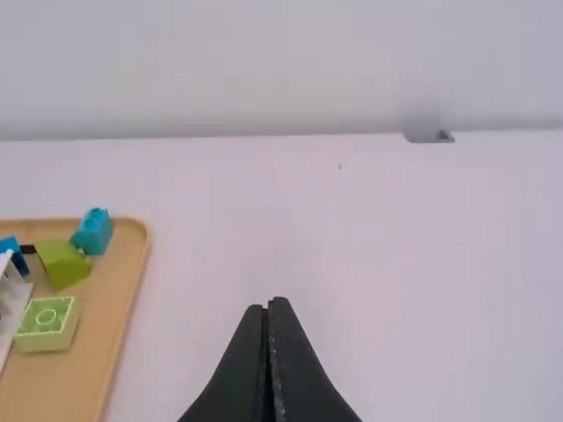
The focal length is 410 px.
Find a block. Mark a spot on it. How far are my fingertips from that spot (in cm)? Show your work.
Where the fingertips would meet: at (268, 324), depth ≈ 9.5 cm
Block: at (92, 235), depth ≈ 35.7 cm
Ahead = object depth - fingertip depth = 35.7 - 9.5 = 26.2 cm
Right of the fingertips ≈ -15.4 cm
Down from the fingertips ≈ 1.8 cm
Straight-line distance = sqrt(ahead^2 + right^2 + down^2) = sqrt(26.2^2 + (-15.4)^2 + 1.8^2) = 30.4 cm
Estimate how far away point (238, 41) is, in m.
0.52
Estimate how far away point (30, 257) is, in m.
0.36
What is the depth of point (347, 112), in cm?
58.3
